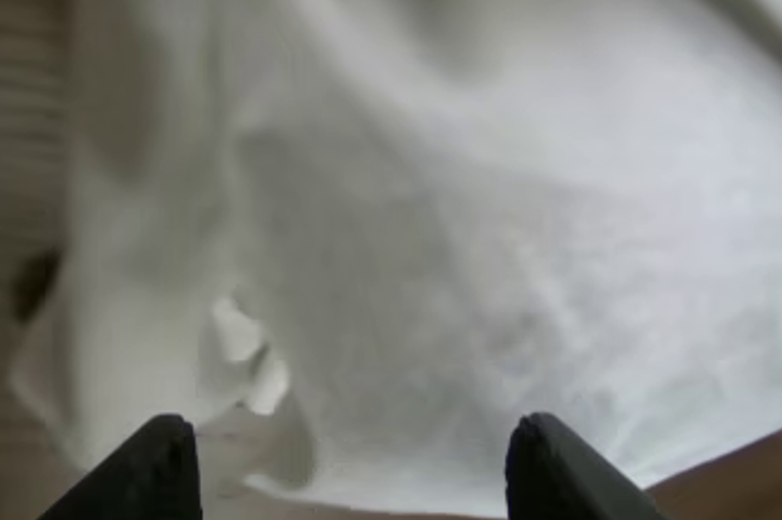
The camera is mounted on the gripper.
Which way to the white cloth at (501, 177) from the tool tip, left or right?
I'd say right.
find the forward offset of the white cloth from the fingertips along the tool axis
Answer in cm.
8.3 centimetres forward.
